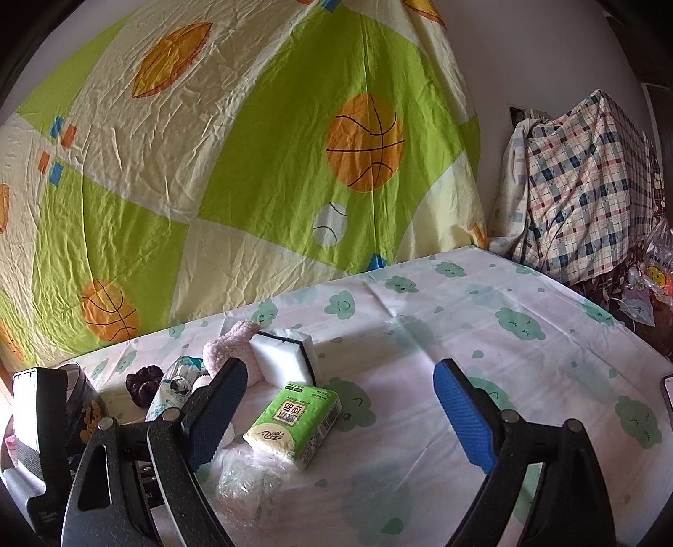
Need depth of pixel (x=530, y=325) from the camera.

22.8 cm

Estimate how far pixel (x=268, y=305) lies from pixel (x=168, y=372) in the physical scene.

20.2 cm

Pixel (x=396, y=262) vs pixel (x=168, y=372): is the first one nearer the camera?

no

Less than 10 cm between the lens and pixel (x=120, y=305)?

no

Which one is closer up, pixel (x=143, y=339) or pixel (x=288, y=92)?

pixel (x=288, y=92)

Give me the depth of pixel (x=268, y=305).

40.9 cm

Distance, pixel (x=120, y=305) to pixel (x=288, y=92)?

46.2 cm

